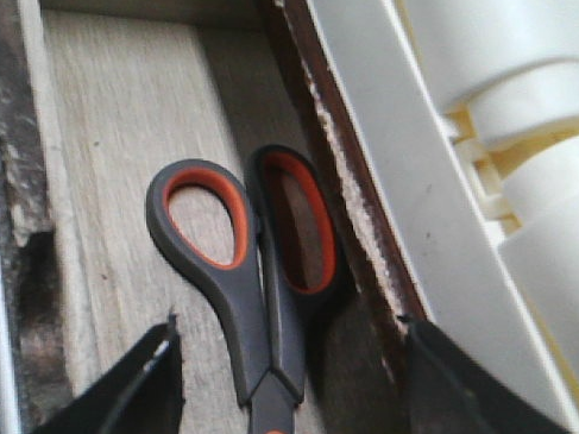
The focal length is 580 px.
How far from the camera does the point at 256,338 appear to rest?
0.206 meters

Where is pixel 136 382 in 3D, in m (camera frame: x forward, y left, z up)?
(0.090, 0.023, -0.025)

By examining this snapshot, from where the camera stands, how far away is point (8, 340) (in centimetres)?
14.0

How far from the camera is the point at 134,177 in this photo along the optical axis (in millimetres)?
227

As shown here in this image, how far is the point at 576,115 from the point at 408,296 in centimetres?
5.8

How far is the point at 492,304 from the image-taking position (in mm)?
132

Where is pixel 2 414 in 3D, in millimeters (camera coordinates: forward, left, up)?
(135, 65, -44)

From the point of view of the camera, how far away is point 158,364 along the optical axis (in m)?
0.098

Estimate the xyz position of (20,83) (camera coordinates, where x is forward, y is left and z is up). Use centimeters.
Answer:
(14.7, 6.7, 3.3)

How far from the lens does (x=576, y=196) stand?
4.74 inches

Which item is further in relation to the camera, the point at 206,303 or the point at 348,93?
the point at 206,303

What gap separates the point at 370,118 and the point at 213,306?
9.3cm

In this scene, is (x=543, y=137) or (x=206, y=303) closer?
(x=543, y=137)

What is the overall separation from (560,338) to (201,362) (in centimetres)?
12.3

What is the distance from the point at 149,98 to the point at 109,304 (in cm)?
9.3

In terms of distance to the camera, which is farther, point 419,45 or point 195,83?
point 195,83

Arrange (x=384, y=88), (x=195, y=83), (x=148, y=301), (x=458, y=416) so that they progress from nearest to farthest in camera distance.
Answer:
1. (x=458, y=416)
2. (x=384, y=88)
3. (x=148, y=301)
4. (x=195, y=83)

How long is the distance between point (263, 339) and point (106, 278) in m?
0.058

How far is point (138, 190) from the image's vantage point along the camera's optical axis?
0.225 metres

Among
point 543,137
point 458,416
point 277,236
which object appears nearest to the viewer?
point 458,416

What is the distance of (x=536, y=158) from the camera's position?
129 mm

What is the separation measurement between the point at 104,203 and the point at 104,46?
7.5 centimetres

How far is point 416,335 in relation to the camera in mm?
135
